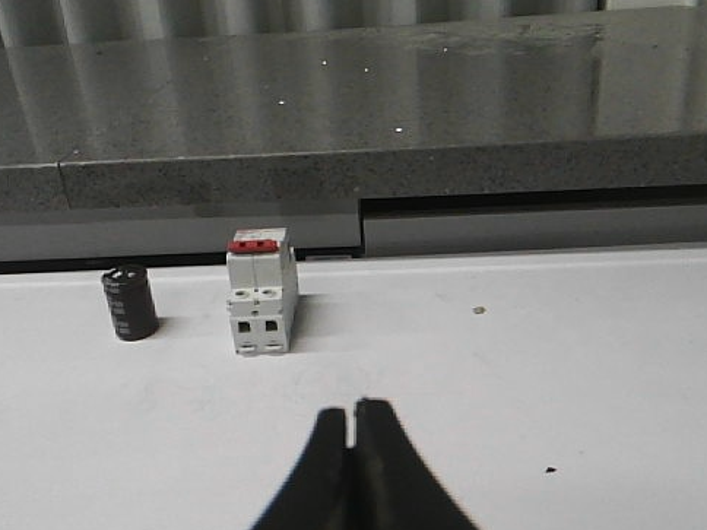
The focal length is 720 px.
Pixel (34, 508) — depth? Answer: 36.6 cm
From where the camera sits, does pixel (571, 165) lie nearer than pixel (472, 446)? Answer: no
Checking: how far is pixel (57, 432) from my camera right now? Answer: 42.0 cm
